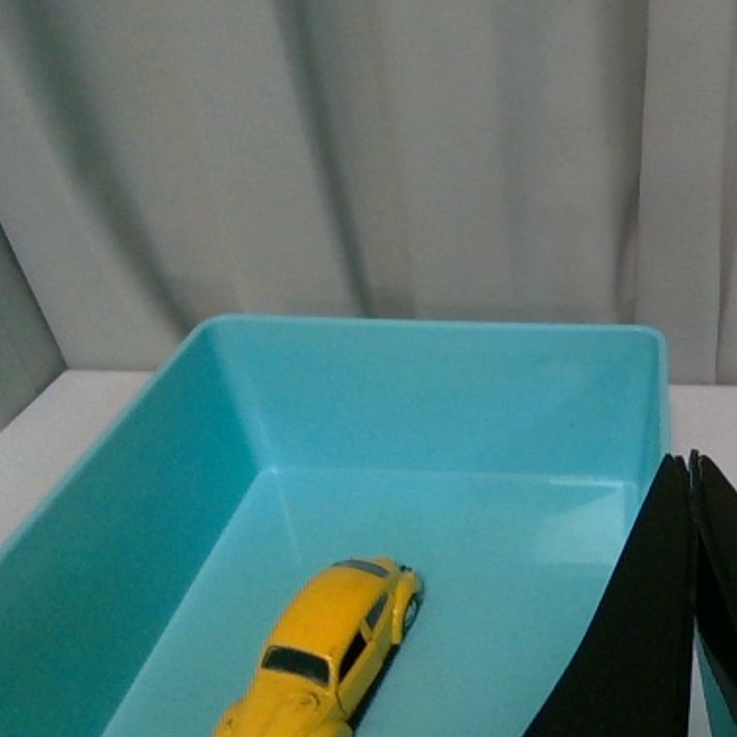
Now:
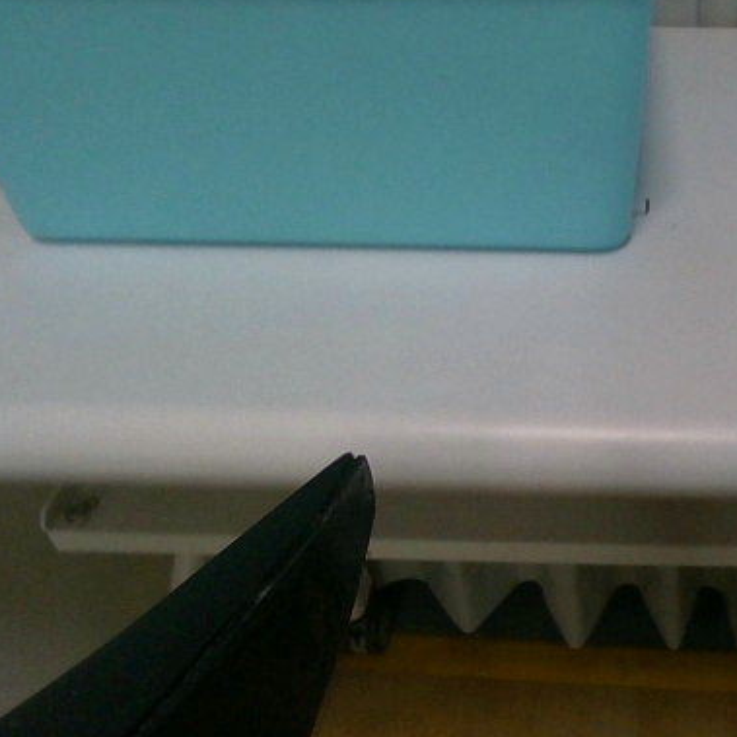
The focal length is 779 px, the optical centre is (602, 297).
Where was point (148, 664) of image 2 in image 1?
on the gripper
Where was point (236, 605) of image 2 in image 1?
on the gripper
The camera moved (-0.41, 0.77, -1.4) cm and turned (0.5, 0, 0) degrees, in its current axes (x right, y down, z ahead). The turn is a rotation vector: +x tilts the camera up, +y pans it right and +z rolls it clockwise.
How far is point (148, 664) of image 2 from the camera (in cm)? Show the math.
Match in image 1: it moves with the camera, so can't triangulate
Estimated depth ~ 6.4 cm
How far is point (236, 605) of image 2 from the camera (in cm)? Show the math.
Match in image 1: it moves with the camera, so can't triangulate
Estimated depth ~ 7.1 cm
